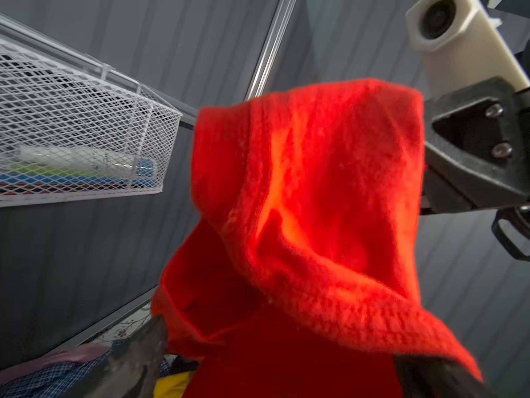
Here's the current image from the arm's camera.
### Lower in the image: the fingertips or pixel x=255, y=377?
In the image, pixel x=255, y=377 appears lower than the fingertips.

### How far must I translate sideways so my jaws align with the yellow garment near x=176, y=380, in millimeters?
It's 139 millimeters left.

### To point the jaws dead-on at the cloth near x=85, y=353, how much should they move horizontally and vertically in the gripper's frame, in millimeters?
Shift 294 millimeters left and 268 millimeters down.

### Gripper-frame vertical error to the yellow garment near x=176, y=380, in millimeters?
The gripper should go 267 millimeters down.

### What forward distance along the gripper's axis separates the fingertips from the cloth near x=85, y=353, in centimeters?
The cloth near x=85, y=353 is 15.1 centimeters ahead.

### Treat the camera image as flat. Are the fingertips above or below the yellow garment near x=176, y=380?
In the camera image, the fingertips are above the yellow garment near x=176, y=380.

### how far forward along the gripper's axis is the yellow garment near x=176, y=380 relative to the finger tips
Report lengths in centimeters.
Still 11.4 centimeters.

